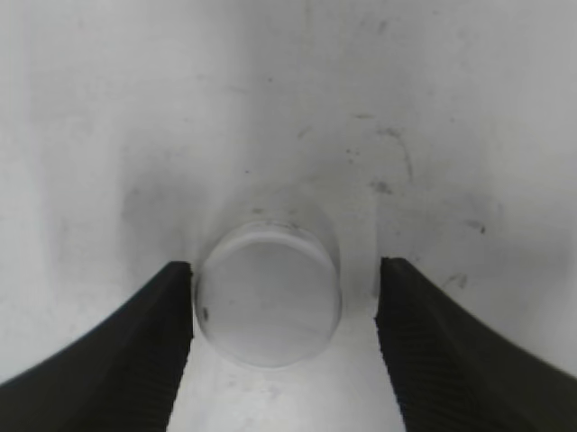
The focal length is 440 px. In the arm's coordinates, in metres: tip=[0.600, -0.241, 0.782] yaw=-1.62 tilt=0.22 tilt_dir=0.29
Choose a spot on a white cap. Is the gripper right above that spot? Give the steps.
White cap: pixel (268, 293)
Spot straight below the gripper: (286, 292)
Gap right in the picture: about -0.003 m
Gap up in the picture: about 0.004 m
Picture right, in the arm's axes = (cos(yaw), sin(yaw)) = (cos(-1.62), sin(-1.62)) = (-0.049, -0.999)
Picture up, in the arm's axes = (-sin(yaw), cos(yaw)) = (0.999, -0.049)
Move = gap right * picture right + gap up * picture up = -0.003 * (-0.049, -0.999) + 0.004 * (0.999, -0.049) = (0.004, 0.003) m
New position = tip + move = (0.600, -0.241) + (0.004, 0.003) = (0.604, -0.238) m
Length of the move = sqrt(0.004^2 + 0.003^2) = 0.005 m
Lined up (within 0.02 m)? 0.005 < 0.02, so yes
